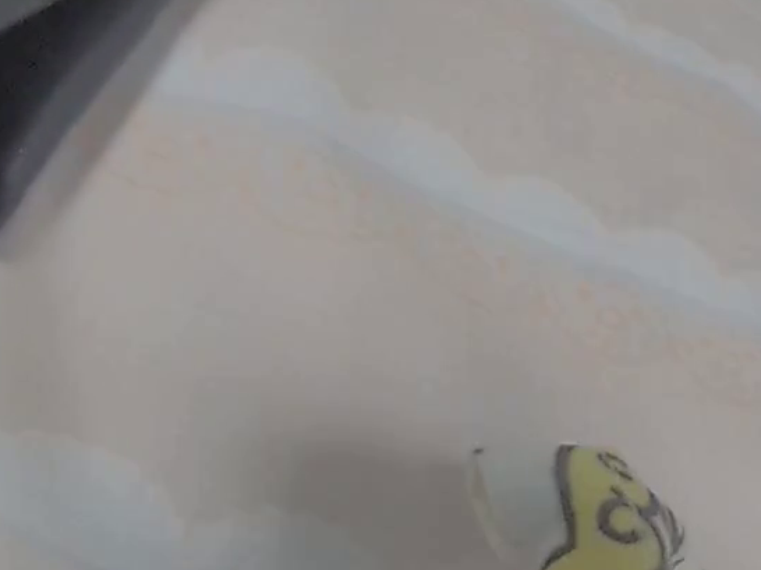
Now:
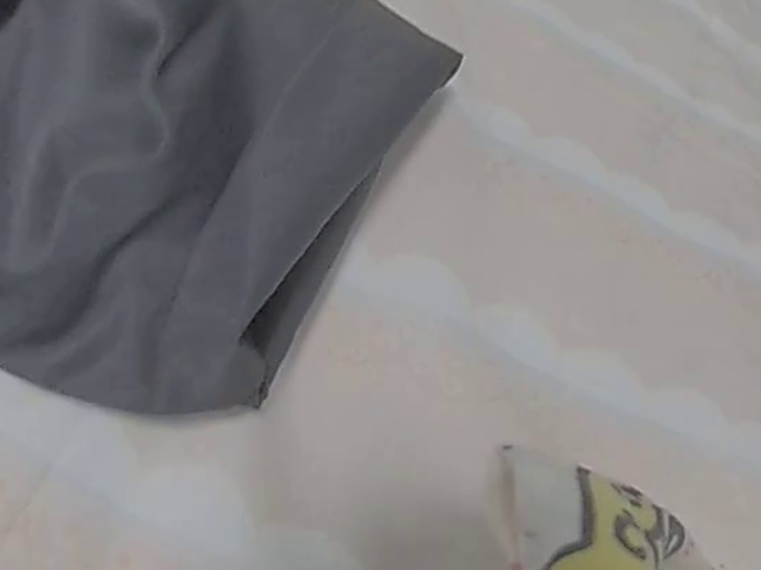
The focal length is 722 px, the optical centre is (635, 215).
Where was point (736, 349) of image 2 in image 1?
[723, 183]
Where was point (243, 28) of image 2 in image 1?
out of view
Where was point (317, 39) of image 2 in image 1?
out of view
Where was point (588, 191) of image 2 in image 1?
out of view
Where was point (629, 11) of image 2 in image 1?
out of view
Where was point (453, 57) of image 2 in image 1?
out of view
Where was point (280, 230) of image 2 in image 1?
out of view
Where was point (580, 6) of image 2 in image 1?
out of view
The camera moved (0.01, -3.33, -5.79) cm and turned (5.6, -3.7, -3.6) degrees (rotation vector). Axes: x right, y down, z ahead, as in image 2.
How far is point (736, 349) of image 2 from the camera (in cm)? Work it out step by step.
Match in image 1: (723, 183)
Lens distortion: small
Corrected for the turn = (723, 183) rotated by (-5.6, 3.7, 3.6) degrees = (770, 261)
Disparity in y = 261 - 349 = -88 px
Pixels from centre = 261 - 215 = 46 px
Depth = (focal length · move down - pixels from centre · move ahead) / disparity = (722 · (-3.33) - 46 · (-5.79)) / (-88) = (-2404.26 - (-266.34)) / (-88) = -2137.92 / (-88) = 24.3 cm
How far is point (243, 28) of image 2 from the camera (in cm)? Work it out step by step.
Match in image 1: out of view, so can't triangulate
Depth by eye ≈ 16.8 cm
